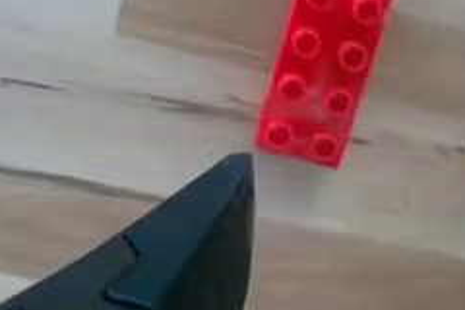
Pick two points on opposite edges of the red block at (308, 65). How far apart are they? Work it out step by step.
Physical size ≈ 3.1 cm
Endpoints: (278, 56), (366, 82)
Apparent size = √((366 − 278)² + (82 − 56)²) = 92 px
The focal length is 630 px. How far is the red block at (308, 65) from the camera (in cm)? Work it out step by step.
Depth = focal length × physical size ÷ apparent size = 630 × 3.1 ÷ 92 = 21.2 cm
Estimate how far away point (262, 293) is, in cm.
24.2
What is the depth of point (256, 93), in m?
0.228
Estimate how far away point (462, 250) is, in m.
0.243
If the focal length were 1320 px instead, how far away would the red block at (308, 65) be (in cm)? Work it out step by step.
Depth = focal length × physical size ÷ apparent size = 1320 × 3.1 ÷ 92 = 44.5 cm
